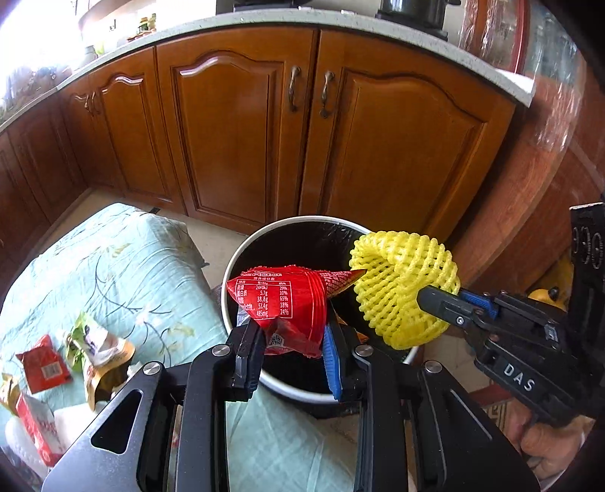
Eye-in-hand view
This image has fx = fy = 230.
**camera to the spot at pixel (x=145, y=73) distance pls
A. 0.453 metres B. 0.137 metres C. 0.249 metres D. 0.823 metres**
A.

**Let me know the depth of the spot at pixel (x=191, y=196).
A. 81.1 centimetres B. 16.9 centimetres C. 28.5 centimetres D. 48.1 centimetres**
A.

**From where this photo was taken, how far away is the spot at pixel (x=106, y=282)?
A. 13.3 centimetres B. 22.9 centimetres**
B.

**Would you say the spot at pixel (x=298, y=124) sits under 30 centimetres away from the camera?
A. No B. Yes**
A.

